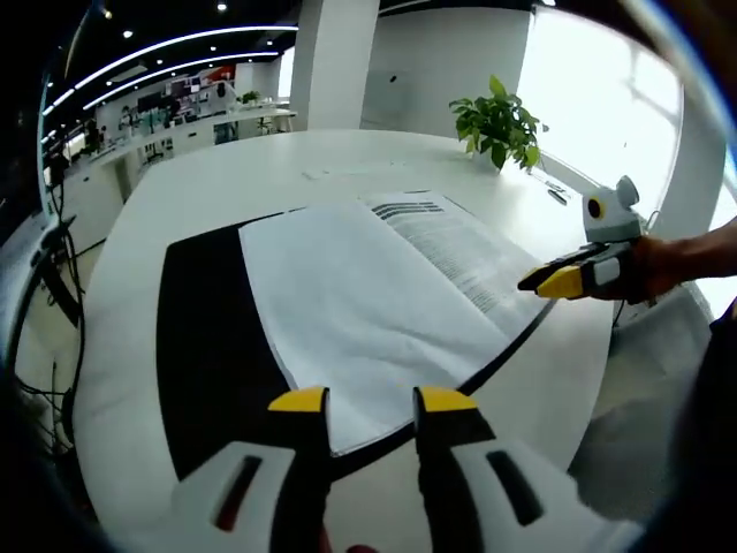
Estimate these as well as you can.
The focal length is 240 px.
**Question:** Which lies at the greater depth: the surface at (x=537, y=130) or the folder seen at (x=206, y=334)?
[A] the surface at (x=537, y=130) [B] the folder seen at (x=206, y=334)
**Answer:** A

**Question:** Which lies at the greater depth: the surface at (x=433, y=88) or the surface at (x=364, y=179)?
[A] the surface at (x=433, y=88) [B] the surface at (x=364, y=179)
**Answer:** A

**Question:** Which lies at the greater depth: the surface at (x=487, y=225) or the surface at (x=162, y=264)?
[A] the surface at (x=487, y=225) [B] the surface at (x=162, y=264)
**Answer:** A

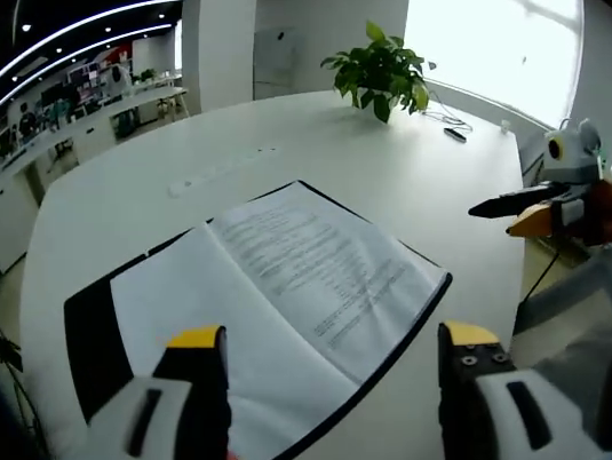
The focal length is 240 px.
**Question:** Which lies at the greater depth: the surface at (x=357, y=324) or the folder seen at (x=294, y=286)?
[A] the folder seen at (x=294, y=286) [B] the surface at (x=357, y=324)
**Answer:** A

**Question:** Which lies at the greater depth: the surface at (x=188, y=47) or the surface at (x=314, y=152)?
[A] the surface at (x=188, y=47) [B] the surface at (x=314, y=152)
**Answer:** A

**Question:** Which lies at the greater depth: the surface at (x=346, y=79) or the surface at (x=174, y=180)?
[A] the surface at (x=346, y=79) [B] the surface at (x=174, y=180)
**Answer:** A

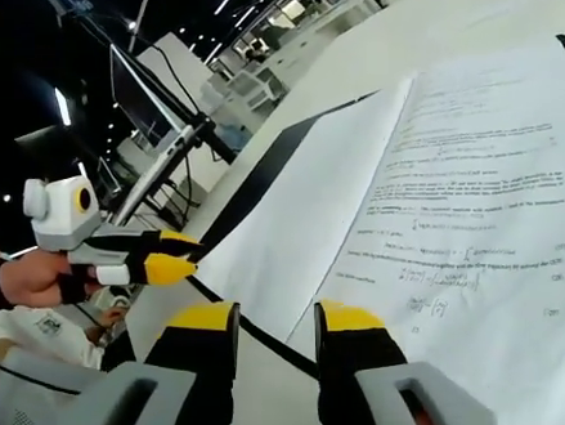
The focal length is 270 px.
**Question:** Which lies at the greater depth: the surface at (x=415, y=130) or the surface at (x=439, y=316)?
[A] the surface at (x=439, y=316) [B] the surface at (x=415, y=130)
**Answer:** B

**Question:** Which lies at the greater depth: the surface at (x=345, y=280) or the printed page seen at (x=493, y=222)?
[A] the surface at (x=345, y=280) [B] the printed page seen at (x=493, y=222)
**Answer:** A

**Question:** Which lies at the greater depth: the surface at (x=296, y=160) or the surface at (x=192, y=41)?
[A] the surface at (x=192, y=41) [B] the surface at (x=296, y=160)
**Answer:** A

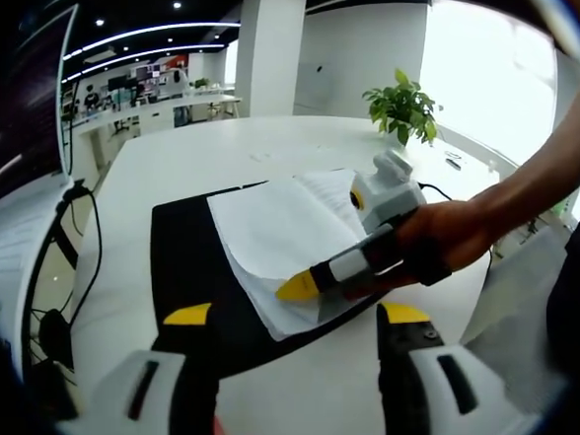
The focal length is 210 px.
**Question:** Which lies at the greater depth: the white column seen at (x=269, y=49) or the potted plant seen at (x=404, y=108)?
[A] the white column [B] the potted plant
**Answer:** A

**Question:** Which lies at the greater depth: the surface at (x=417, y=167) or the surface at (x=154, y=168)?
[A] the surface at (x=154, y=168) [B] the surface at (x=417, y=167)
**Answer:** B

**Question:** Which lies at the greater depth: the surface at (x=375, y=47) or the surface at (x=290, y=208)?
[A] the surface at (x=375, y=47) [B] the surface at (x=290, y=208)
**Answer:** A

